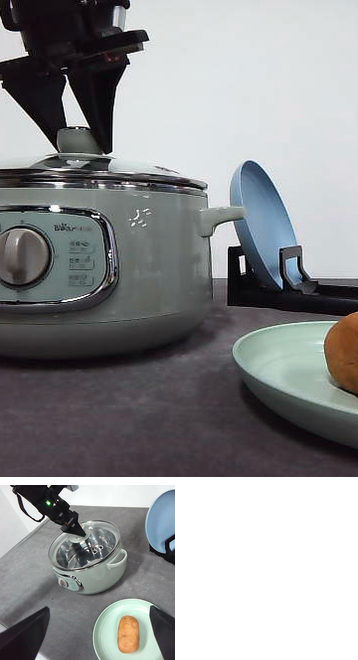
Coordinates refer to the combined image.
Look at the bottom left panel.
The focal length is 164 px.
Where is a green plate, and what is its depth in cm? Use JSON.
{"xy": [104, 631], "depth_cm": 45.3}
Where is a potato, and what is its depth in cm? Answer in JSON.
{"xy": [128, 633], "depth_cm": 38.6}
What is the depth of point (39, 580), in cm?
68.1
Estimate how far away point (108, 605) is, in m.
0.516
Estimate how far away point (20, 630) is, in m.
0.087
